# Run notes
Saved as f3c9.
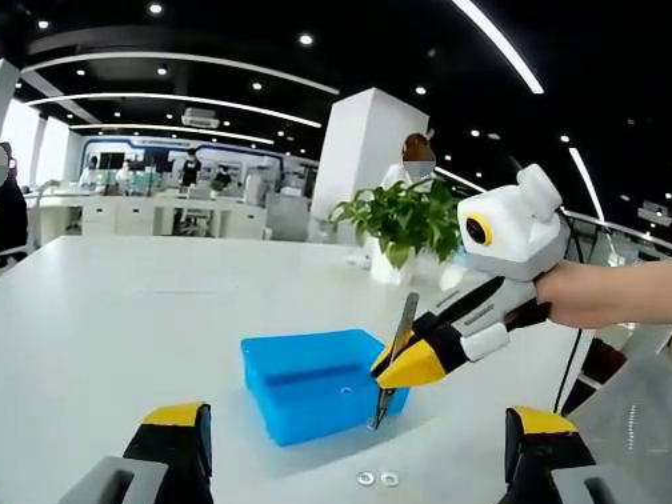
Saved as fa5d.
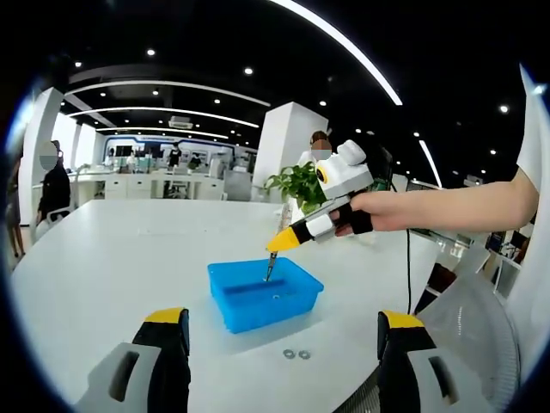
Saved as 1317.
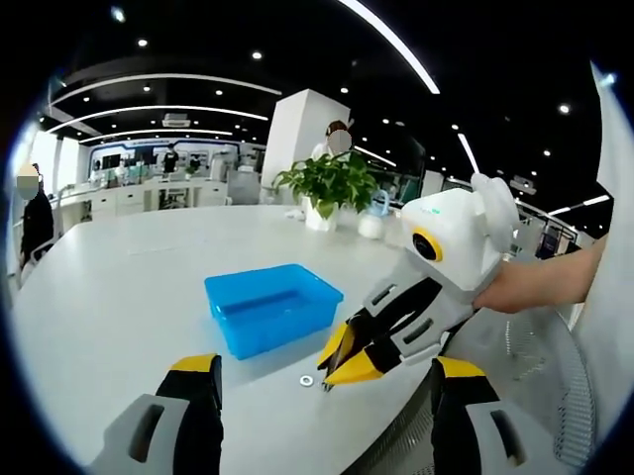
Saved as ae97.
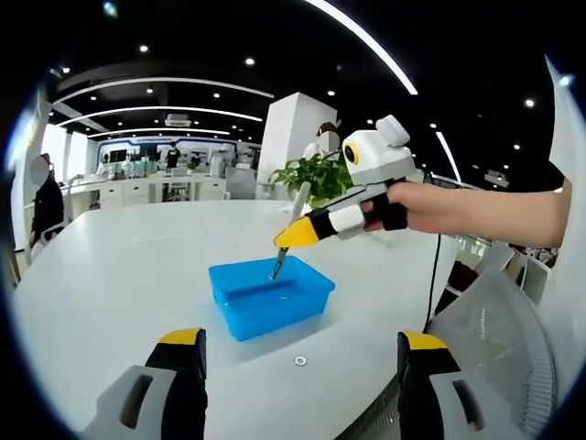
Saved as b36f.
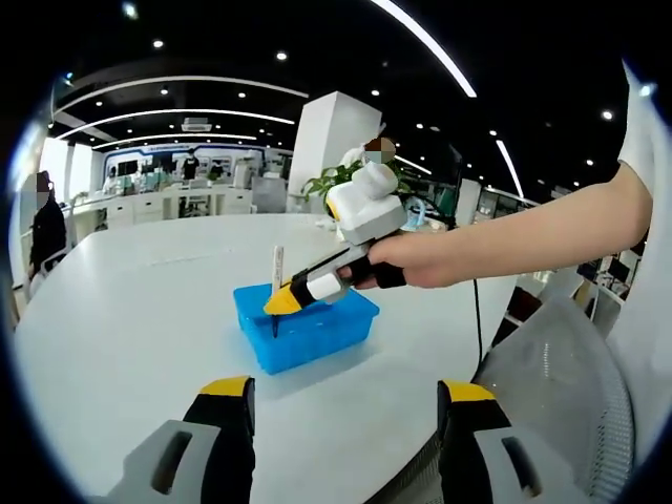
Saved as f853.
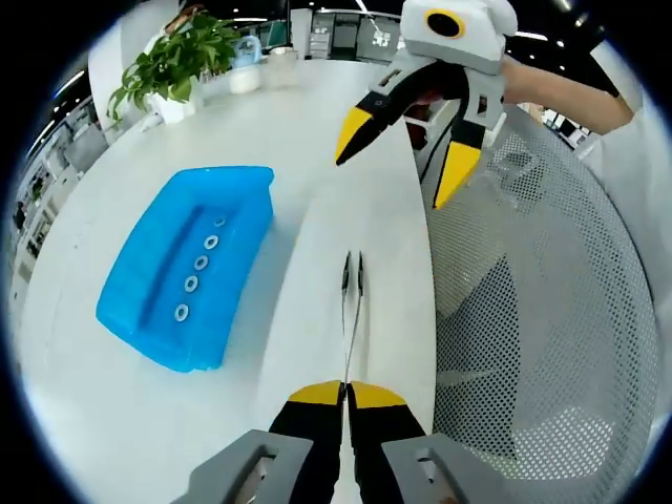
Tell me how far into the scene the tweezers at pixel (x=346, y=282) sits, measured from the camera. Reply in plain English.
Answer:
Its depth is about 17.6cm.
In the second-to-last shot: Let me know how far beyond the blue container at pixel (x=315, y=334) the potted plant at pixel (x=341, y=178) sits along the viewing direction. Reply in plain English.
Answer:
It's 49.5cm farther away.
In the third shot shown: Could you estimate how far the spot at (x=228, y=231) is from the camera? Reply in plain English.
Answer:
63.6cm from the camera.
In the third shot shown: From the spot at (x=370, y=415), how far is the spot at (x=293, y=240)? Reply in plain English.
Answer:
About 55.2cm, straight-line.
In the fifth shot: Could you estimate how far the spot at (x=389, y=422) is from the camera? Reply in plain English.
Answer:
Maybe 18.6cm.
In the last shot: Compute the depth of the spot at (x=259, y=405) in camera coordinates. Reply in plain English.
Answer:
Close to 12.5cm.
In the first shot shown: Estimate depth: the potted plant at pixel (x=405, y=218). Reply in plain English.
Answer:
Roughly 71.5cm.
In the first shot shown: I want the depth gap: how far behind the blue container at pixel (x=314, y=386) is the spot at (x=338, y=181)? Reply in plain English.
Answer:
Just about 293.2cm.
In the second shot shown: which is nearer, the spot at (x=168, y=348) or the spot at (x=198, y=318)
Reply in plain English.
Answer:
Closer: the spot at (x=168, y=348)
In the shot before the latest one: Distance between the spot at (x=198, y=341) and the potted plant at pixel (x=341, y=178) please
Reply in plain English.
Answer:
Just about 67.7cm.
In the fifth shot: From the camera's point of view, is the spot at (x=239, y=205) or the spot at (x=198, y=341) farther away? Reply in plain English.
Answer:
The spot at (x=239, y=205), by depth.
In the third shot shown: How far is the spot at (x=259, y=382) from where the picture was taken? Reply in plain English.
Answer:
Maybe 18.6cm.
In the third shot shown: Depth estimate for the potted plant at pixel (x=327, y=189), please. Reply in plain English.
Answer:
Looks like 71.6cm.
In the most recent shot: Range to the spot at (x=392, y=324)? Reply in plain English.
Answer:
About 16.5cm from the camera.
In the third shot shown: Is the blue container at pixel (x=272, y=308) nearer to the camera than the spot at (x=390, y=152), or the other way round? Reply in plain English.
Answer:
Closer: the blue container at pixel (x=272, y=308)
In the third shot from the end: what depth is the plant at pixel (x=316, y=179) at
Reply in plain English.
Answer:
Estimated at 70.5cm.
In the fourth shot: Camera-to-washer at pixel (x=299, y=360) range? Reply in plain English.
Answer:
About 20.5cm.
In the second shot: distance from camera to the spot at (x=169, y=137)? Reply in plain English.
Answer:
About 373.6cm from the camera.
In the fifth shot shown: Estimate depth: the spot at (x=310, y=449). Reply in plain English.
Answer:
About 14.7cm.
